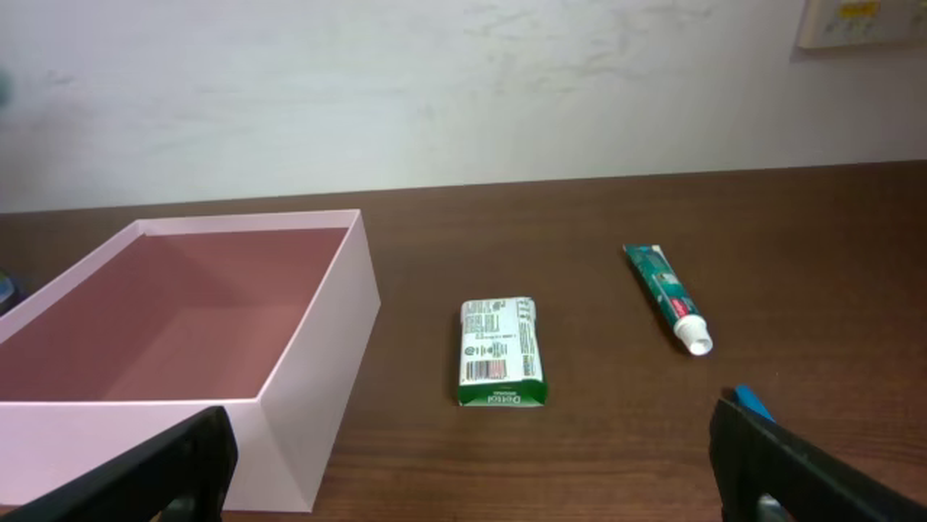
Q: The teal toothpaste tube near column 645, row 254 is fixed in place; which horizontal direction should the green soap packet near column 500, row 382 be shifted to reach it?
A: Right.
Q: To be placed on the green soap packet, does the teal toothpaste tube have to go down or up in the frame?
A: Down.
